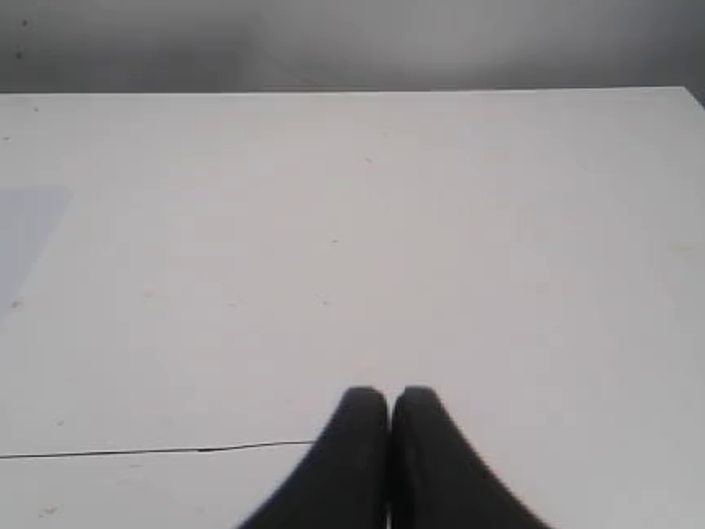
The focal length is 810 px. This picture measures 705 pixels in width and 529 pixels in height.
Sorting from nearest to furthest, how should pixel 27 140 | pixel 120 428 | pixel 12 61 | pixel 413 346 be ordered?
pixel 120 428
pixel 413 346
pixel 27 140
pixel 12 61

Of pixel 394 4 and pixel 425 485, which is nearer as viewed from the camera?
pixel 425 485

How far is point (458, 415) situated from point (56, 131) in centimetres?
40.4

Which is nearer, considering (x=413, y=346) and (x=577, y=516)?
(x=577, y=516)

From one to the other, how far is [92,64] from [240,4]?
149mm

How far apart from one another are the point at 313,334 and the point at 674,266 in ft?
0.70

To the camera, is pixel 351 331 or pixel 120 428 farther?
pixel 351 331

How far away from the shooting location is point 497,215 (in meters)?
0.51

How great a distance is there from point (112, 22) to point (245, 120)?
0.600 feet

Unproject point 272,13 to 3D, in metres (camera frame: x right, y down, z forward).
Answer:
(-0.069, -0.218, 0.708)

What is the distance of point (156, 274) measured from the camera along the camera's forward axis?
1.515ft

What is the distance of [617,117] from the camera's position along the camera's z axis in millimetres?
627

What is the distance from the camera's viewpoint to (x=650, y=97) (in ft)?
2.15

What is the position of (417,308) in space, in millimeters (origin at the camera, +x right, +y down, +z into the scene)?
(35, 24, 431)

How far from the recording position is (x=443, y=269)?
460 mm

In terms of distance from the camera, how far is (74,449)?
354 millimetres

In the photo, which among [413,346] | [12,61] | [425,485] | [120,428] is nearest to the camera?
[425,485]

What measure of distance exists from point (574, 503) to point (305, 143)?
1.153 ft

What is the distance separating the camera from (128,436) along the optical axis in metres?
0.36

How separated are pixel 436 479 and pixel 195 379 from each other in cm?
31.4

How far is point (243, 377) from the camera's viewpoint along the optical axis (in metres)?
0.39

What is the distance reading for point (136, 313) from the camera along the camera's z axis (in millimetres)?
432

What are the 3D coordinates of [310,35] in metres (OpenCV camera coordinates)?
(-0.037, -0.203, 0.716)
